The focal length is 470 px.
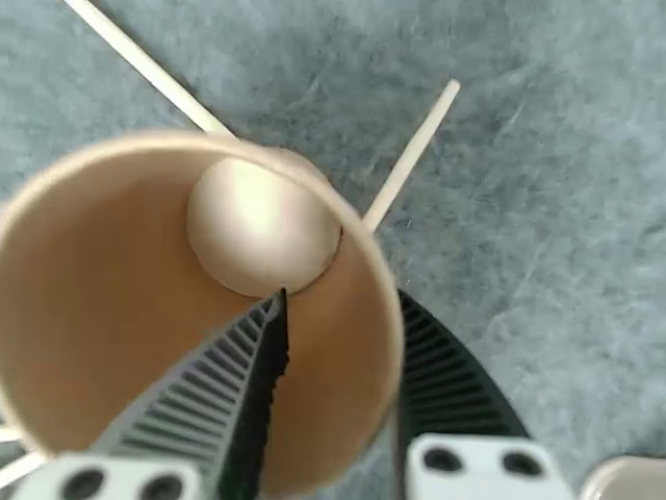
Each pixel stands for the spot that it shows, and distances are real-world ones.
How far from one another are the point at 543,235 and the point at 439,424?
0.115 meters

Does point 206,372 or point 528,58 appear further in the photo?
point 528,58

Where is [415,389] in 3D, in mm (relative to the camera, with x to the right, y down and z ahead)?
(18, 28, 92)

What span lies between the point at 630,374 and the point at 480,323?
69mm

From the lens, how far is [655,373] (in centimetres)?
19.4

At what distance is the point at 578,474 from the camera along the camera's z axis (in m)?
0.207

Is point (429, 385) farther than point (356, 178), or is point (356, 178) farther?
point (356, 178)

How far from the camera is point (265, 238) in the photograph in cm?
16.6

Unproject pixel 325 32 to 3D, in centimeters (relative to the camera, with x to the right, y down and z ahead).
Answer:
(0.1, -6.8, 15.2)

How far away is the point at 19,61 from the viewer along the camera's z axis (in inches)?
5.75

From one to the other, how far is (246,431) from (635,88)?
168 mm

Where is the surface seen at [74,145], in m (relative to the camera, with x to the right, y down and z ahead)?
(-0.081, -0.033, 0.154)

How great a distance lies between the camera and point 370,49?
0.154 meters

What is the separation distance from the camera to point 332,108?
6.22 inches

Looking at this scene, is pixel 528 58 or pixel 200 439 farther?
pixel 528 58

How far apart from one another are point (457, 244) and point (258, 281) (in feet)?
0.243

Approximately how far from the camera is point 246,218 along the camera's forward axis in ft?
0.536

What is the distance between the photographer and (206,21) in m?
0.150

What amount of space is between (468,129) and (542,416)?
0.122m

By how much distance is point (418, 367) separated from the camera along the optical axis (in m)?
0.098
